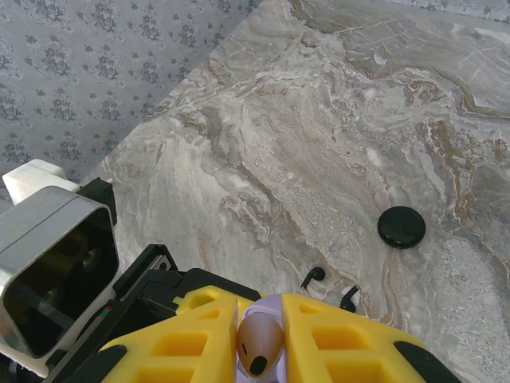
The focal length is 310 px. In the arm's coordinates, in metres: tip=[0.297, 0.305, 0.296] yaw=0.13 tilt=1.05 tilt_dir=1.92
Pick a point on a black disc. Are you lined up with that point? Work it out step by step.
Black disc: at (400, 227)
Spot straight below the gripper: (259, 309)
Error right in the image ≈ 0.072 m
Error up in the image ≈ 0.127 m
Image right, in the arm's axes = (cos(yaw), sin(yaw)) = (cos(0.13), sin(0.13)) = (0.992, 0.130)
Image up, in the arm's axes = (-sin(yaw), cos(yaw)) = (-0.130, 0.992)
Move = error right × image right + error up × image up = 0.072 × (0.992, 0.130) + 0.127 × (-0.130, 0.992) = (0.055, 0.135) m
Target = tip + move = (0.297, 0.305) + (0.055, 0.135) = (0.352, 0.440) m
Distance to move = √(0.055² + 0.135²) = 0.146 m
Lined up (within 0.02 m)? 0.146 ≥ 0.02, so no
